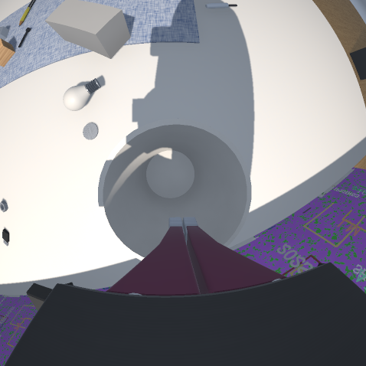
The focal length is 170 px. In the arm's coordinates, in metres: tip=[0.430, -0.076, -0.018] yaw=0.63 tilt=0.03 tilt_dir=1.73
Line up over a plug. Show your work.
Plug: at (219, 5)
Spot straight below the gripper: (174, 194)
Gap right in the image ~ 0.065 m
Gap up in the image ~ 0.268 m
Image right, in the arm's axes = (cos(yaw), sin(yaw)) = (cos(0.63), sin(0.63)) = (0.808, 0.589)
Image up, in the arm's axes = (-sin(yaw), cos(yaw)) = (-0.589, 0.808)
Move = gap right * image right + gap up * image up = 0.065 * (0.808, 0.589) + 0.268 * (-0.589, 0.808) = (-0.105, 0.255) m
New position = tip + move = (0.430, -0.076) + (-0.105, 0.255) = (0.325, 0.179) m
Length of the move = sqrt((-0.105)**2 + 0.255**2) = 0.276 m
Lined up before moving (within 0.02 m)? 0.276 >= 0.02, so no
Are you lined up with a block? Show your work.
Block: at (90, 26)
Spot straight below the gripper: (174, 194)
Gap right in the image ~ -0.084 m
Gap up in the image ~ 0.179 m
Image right, in the arm's axes = (cos(yaw), sin(yaw)) = (cos(0.63), sin(0.63)) = (0.808, 0.589)
Image up, in the arm's axes = (-sin(yaw), cos(yaw)) = (-0.589, 0.808)
Move = gap right * image right + gap up * image up = -0.084 * (0.808, 0.589) + 0.179 * (-0.589, 0.808) = (-0.173, 0.095) m
New position = tip + move = (0.430, -0.076) + (-0.173, 0.095) = (0.257, 0.019) m
Length of the move = sqrt((-0.173)**2 + 0.095**2) = 0.197 m
Lined up (within 0.02 m)? 0.197 >= 0.02, so no
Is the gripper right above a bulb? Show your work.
Bulb: at (80, 95)
Spot straight below the gripper: (174, 194)
Gap right in the image ~ -0.101 m
Gap up in the image ~ 0.112 m
Image right, in the arm's axes = (cos(yaw), sin(yaw)) = (cos(0.63), sin(0.63)) = (0.808, 0.589)
Image up, in the arm's axes = (-sin(yaw), cos(yaw)) = (-0.589, 0.808)
Move = gap right * image right + gap up * image up = -0.101 * (0.808, 0.589) + 0.112 * (-0.589, 0.808) = (-0.148, 0.031) m
New position = tip + move = (0.430, -0.076) + (-0.148, 0.031) = (0.282, -0.045) m
Length of the move = sqrt((-0.148)**2 + 0.031**2) = 0.151 m
Lined up (within 0.02 m)? 0.151 >= 0.02, so no
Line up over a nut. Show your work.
Nut: at (3, 206)
Spot straight below the gripper: (174, 194)
Gap right in the image ~ -0.281 m
Gap up in the image ~ -0.024 m
Image right, in the arm's axes = (cos(yaw), sin(yaw)) = (cos(0.63), sin(0.63)) = (0.808, 0.589)
Image up, in the arm's axes = (-sin(yaw), cos(yaw)) = (-0.589, 0.808)
Move = gap right * image right + gap up * image up = -0.281 * (0.808, 0.589) + (-0.024) * (-0.589, 0.808) = (-0.213, -0.185) m
New position = tip + move = (0.430, -0.076) + (-0.213, -0.185) = (0.217, -0.261) m
Length of the move = sqrt((-0.213)**2 + (-0.185)**2) = 0.282 m
Lined up before moving (within 0.02 m)? 0.282 >= 0.02, so no
